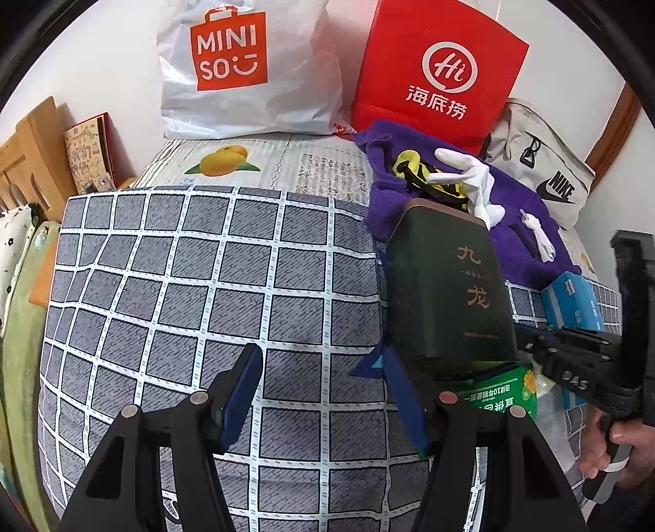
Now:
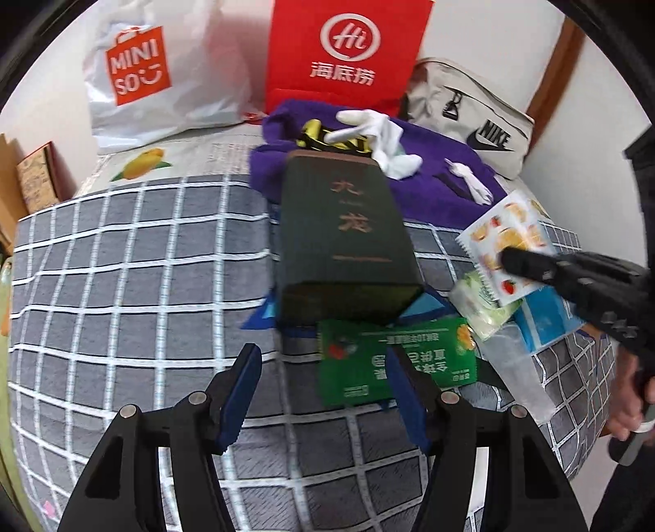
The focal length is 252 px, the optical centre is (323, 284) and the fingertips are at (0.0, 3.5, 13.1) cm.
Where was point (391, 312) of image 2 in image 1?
[480, 373]
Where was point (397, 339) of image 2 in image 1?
[478, 395]
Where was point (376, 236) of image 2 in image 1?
[491, 312]
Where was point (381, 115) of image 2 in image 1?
[482, 165]
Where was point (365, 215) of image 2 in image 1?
[484, 288]
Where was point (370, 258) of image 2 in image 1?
[487, 335]
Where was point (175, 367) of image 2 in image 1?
[275, 407]
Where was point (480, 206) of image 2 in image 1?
[545, 264]
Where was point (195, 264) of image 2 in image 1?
[301, 299]
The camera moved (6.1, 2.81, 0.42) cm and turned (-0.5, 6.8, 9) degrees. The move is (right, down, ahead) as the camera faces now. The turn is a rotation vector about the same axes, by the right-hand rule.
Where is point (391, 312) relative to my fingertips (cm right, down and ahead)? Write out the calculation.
Same point in image 1: (480, 373)
Lens distortion: too large to triangulate
Estimated depth ~ 15.7 cm
Right of the camera ~ 4.4 cm
Down from the camera ~ 1.8 cm
From the fingertips = (right, down, depth) - fingertips = (4.4, 1.8, 15.7) - (0.0, 3.5, 13.1) = (4.4, -1.7, 2.6) cm
If I closed now, would that point be between the fingertips? no
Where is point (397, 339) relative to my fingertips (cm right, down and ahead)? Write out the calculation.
Same point in image 1: (478, 395)
Lens distortion: too large to triangulate
Estimated depth ~ 16.1 cm
Right of the camera ~ 5.0 cm
Down from the camera ~ 3.7 cm
From the fingertips = (right, down, depth) - fingertips = (5.0, 3.7, 16.1) - (0.0, 3.5, 13.1) = (5.0, 0.2, 3.0) cm
If I closed now, would that point be between the fingertips? no
